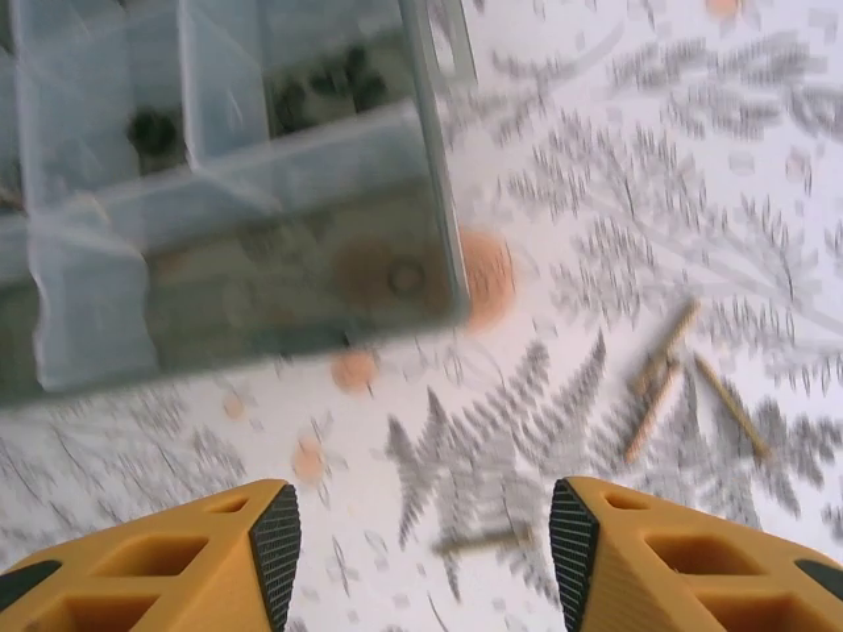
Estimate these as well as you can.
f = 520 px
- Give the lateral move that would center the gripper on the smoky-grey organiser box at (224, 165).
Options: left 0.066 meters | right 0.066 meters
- left 0.066 meters
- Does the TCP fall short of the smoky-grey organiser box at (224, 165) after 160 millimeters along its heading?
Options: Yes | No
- No
